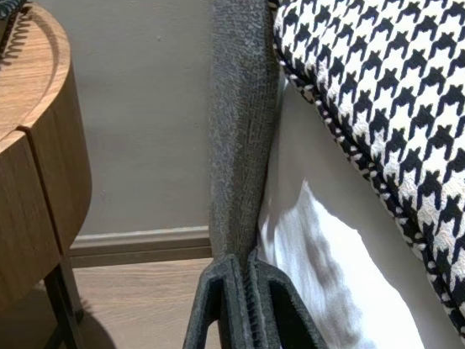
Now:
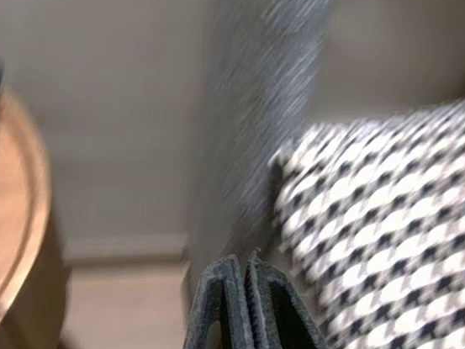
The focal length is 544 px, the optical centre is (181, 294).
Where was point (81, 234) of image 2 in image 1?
[111, 212]
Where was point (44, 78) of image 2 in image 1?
[74, 34]
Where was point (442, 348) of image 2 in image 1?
[427, 68]
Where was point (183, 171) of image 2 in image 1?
[204, 136]
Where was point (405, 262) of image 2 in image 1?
[388, 20]
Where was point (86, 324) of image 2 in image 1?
[116, 304]
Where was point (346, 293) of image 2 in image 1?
[337, 60]
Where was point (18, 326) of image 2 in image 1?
[41, 157]
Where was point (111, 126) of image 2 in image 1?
[135, 85]
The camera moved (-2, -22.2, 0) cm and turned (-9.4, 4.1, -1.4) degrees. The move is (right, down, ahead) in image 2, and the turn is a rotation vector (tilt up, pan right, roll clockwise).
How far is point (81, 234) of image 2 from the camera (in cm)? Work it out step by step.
Same point in image 1: (111, 212)
Lens distortion: small
With the camera's turn undone = (111, 212) rotated by (9.4, -4.1, 1.4) degrees = (71, 114)
Shift in y = 114 - 234 = -120 px
Pixels from centre = 114 - 294 = -180 px
Depth = (focal length * move down - pixels from centre * move ahead) / shift = (544 * (-22.2) - (-180) * 0) / (-120) = (-12076.8 - 0) / (-120) = -12076.8 / (-120) = 100.6 cm
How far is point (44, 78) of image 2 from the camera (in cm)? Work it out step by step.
Same point in image 1: (74, 34)
Lens distortion: small
With the camera's turn undone = (74, 34) rotated by (9.4, -4.1, 1.4) degrees = (28, -96)
Shift in y = -96 - 78 = -174 px
Pixels from centre = -96 - 294 = -390 px
Depth = (focal length * move down - pixels from centre * move ahead) / shift = (544 * (-22.2) - (-390) * 0) / (-174) = (-12076.8 - 0) / (-174) = -12076.8 / (-174) = 69.4 cm
